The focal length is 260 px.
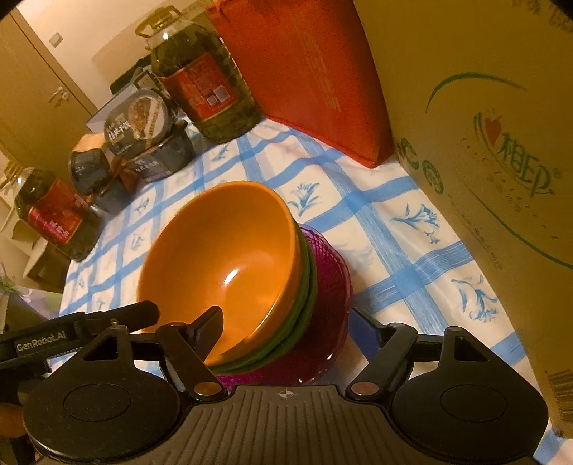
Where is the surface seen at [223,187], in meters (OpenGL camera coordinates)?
(-0.052, 0.050, -0.218)

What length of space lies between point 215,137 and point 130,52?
4.293ft

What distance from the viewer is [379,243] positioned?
0.920ft

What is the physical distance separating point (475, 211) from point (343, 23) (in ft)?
0.723

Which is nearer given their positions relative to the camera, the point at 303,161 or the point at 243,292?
the point at 243,292

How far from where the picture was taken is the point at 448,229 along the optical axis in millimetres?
259

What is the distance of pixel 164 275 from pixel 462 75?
0.918 ft

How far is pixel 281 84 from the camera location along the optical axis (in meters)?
0.365

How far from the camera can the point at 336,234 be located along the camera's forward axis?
12.32 inches

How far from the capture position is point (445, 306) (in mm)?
215

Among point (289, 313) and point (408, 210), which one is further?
point (408, 210)

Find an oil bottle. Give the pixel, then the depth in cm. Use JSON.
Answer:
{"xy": [204, 82], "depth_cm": 43.7}

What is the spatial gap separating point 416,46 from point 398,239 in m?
0.195

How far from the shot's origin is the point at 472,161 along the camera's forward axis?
0.158 meters

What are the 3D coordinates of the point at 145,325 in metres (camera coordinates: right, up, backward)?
(-0.097, -0.055, -0.162)

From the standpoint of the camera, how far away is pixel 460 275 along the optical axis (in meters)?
0.222

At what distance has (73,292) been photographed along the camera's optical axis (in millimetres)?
515

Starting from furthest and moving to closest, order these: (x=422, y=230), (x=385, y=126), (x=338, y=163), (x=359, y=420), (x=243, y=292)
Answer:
1. (x=338, y=163)
2. (x=385, y=126)
3. (x=422, y=230)
4. (x=243, y=292)
5. (x=359, y=420)

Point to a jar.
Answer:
(54, 218)
